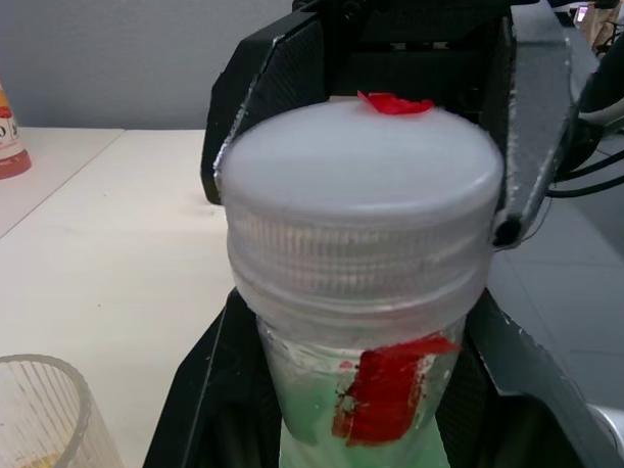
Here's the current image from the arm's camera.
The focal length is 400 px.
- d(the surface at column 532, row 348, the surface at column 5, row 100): 59.2 centimeters.
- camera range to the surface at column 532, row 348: 6.1 centimeters.
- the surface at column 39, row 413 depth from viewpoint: 15.0 centimeters.
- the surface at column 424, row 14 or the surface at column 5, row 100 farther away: The surface at column 5, row 100.
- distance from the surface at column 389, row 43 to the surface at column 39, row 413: 17.6 centimeters.
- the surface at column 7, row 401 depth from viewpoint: 14.6 centimeters.
